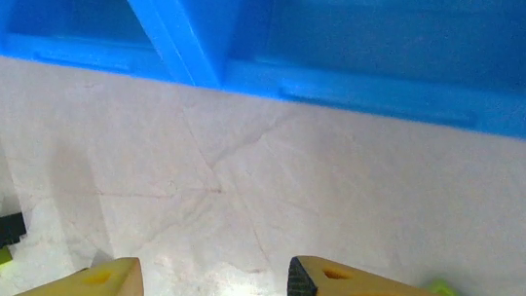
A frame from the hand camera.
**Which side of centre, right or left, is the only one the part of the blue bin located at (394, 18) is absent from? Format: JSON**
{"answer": "left"}

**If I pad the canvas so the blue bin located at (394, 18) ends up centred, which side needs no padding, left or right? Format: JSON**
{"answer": "left"}

